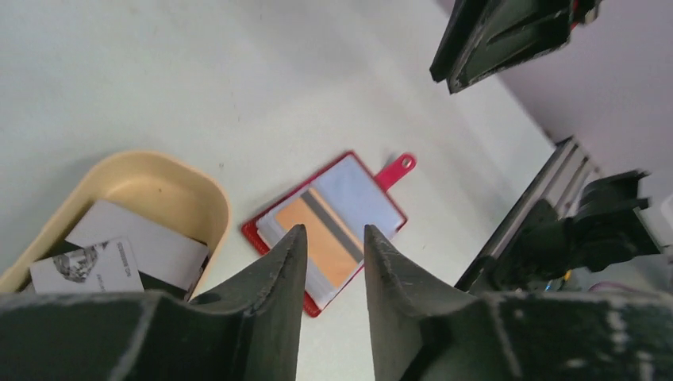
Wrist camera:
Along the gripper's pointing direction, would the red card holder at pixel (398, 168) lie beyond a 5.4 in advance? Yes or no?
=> Yes.
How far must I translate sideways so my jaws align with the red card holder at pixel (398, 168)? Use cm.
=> right: 7.4
